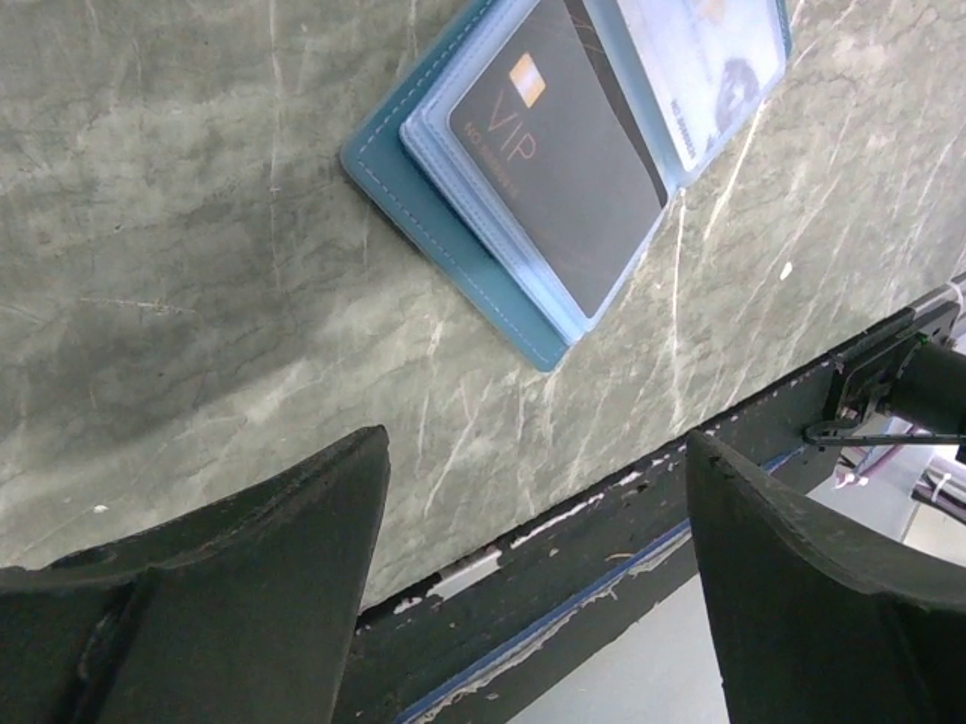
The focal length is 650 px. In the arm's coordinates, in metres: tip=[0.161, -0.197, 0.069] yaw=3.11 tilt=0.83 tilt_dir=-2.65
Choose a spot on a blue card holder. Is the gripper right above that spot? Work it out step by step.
Blue card holder: pixel (378, 162)
Spot straight below the gripper: (395, 348)
Offset right in the image: about -0.006 m
Offset up in the image: about 0.056 m
Image right, in the arm's axes = (cos(yaw), sin(yaw)) = (cos(3.11), sin(3.11)) = (-1.000, 0.032)
Image up, in the arm's axes = (-sin(yaw), cos(yaw)) = (-0.032, -1.000)
Move = offset right * image right + offset up * image up = -0.006 * (-1.000, 0.032) + 0.056 * (-0.032, -1.000) = (0.004, -0.056) m
New position = tip + move = (0.161, -0.197) + (0.004, -0.056) = (0.165, -0.253) m
Distance to move = sqrt(0.004^2 + (-0.056)^2) = 0.056 m
Lined up (within 0.02 m)? 0.056 >= 0.02, so no
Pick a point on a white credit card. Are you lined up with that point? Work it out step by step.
White credit card: pixel (707, 41)
Spot straight below the gripper: (395, 348)
Offset right in the image: about 0.108 m
Offset up in the image: about 0.078 m
Image right, in the arm's axes = (cos(yaw), sin(yaw)) = (cos(3.11), sin(3.11)) = (-1.000, 0.032)
Image up, in the arm's axes = (-sin(yaw), cos(yaw)) = (-0.032, -1.000)
Move = offset right * image right + offset up * image up = 0.108 * (-1.000, 0.032) + 0.078 * (-0.032, -1.000) = (-0.110, -0.075) m
New position = tip + move = (0.161, -0.197) + (-0.110, -0.075) = (0.051, -0.272) m
Distance to move = sqrt((-0.110)^2 + (-0.075)^2) = 0.133 m
Lined up (within 0.02 m)? 0.133 >= 0.02, so no
